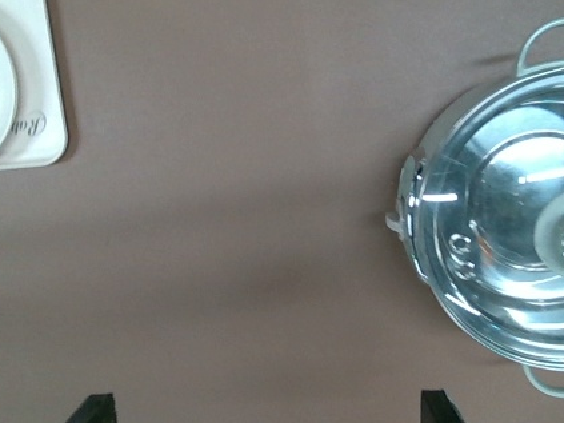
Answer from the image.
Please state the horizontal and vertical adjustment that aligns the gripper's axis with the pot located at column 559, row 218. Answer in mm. 194 mm to the right and 33 mm up
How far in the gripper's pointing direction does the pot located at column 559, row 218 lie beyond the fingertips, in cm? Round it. 20 cm
